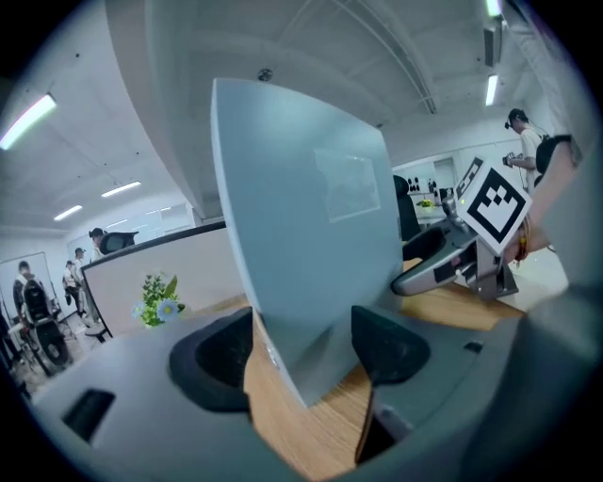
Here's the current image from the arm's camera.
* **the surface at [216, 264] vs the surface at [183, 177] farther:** surface at [183, 177]
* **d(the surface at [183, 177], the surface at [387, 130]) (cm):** 543.5
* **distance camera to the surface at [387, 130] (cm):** 338.1
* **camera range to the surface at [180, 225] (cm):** 365.2
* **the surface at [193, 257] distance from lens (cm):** 36.7
